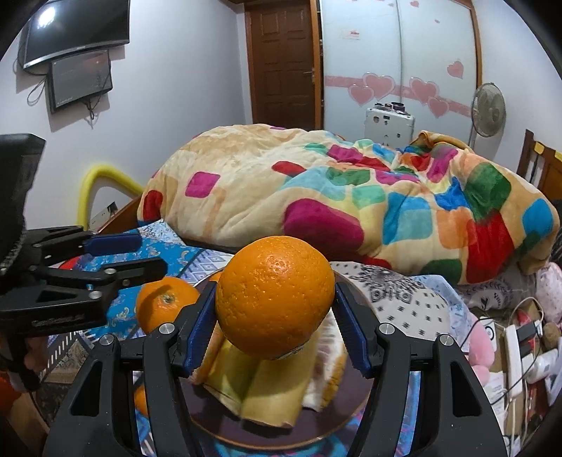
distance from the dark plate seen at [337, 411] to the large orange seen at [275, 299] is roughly 4.4 inches
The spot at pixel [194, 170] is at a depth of 22.9 inches.
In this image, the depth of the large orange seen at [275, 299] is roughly 3.3 inches.
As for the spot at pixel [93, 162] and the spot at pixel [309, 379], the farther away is the spot at pixel [93, 162].
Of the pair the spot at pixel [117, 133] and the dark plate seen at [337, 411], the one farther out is the spot at pixel [117, 133].
